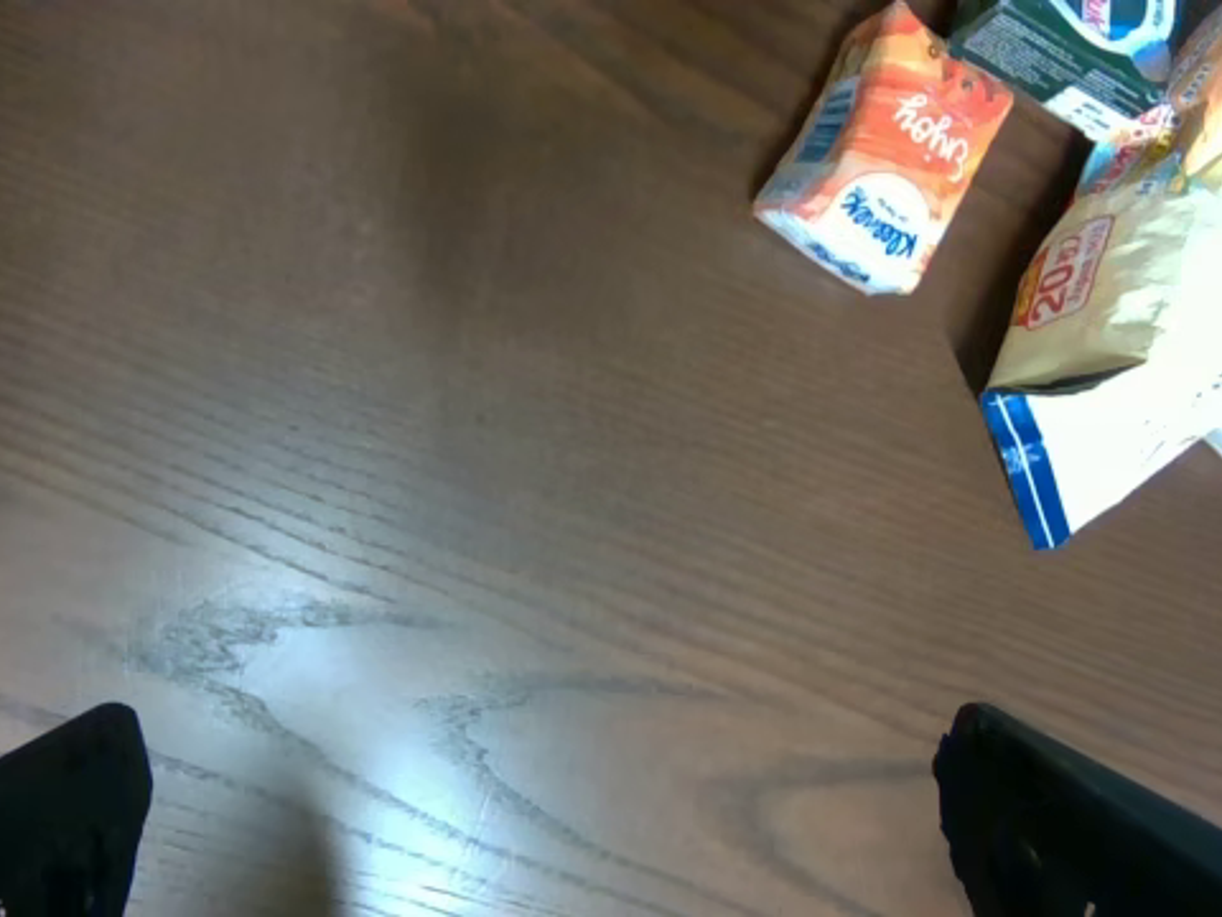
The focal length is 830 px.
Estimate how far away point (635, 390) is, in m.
0.281
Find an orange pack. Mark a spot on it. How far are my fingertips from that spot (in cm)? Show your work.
Where the fingertips would meet: pixel (526, 753), depth ≈ 9.5 cm
Orange pack: pixel (861, 194), depth ≈ 24.6 cm
Ahead = object depth − fingertip depth = 24.6 − 9.5 = 15.1 cm
Right of the fingertips ≈ 9.9 cm
Down from the fingertips ≈ -11.3 cm
Total distance = √(ahead² + right² + down²) = √(15.1² + 9.9² + (-11.3)²) = 21.3 cm
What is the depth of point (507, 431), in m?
0.277
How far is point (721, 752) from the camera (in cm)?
30.7
